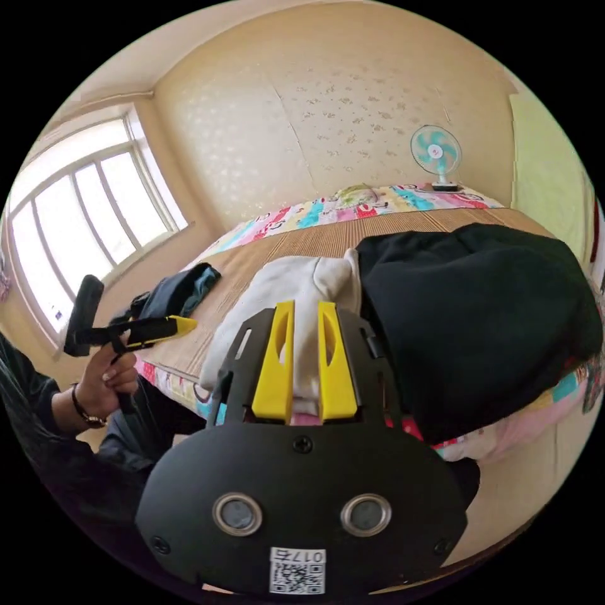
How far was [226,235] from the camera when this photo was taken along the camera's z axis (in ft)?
6.23

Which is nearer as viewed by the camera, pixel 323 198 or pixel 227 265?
pixel 227 265

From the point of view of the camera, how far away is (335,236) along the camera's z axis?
830 mm

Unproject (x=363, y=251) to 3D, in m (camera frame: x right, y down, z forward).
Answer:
(0.141, -0.132, 0.389)

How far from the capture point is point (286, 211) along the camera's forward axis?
171.1 centimetres

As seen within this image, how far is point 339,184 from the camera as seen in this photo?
153.4 centimetres

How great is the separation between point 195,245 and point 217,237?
1.337 ft

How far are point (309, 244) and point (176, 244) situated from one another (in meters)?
1.98

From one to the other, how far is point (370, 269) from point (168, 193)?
9.002 feet

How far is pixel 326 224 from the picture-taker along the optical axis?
39.86 inches

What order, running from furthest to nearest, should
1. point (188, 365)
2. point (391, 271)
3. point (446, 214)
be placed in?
1. point (446, 214)
2. point (188, 365)
3. point (391, 271)

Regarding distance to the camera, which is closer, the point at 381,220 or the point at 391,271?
the point at 391,271

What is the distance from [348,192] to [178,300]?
1.49 metres

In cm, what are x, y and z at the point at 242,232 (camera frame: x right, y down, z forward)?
(-61.3, -75.0, 163.2)

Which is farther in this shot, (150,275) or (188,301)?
(150,275)

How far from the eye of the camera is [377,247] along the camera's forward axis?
369mm

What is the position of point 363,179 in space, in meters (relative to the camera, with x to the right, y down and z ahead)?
(0.599, -1.265, 1.433)

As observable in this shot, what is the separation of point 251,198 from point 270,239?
1.26 meters

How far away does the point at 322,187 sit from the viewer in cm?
160.8

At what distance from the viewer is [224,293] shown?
2.362ft

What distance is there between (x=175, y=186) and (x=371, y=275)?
282.6 centimetres

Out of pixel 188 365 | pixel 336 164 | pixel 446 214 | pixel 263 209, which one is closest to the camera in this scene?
pixel 188 365

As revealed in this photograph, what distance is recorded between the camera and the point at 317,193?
166.9 centimetres
